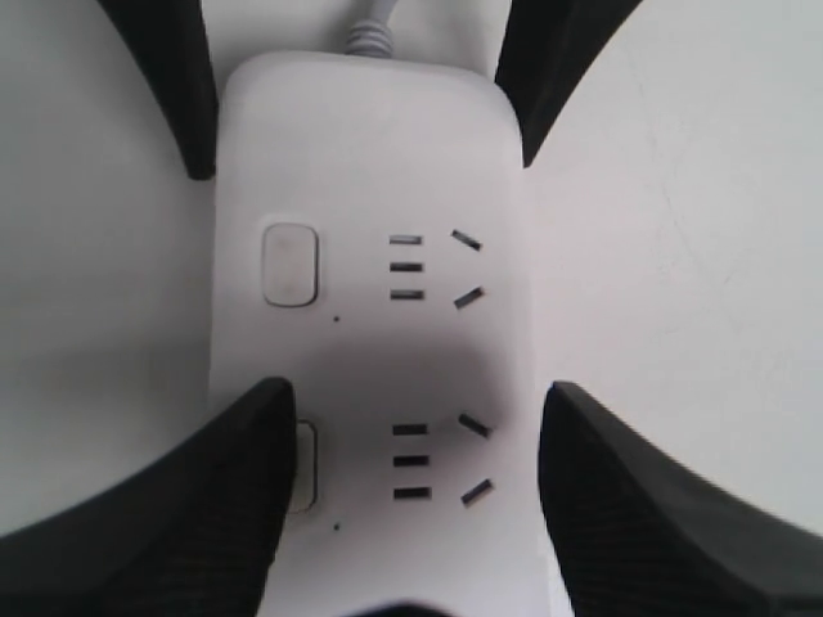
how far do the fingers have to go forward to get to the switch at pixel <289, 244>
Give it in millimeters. 28 millimeters
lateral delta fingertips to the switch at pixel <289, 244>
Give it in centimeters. left: 2.7 centimeters
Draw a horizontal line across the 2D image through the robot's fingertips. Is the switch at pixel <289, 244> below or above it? above
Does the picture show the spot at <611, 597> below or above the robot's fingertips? below
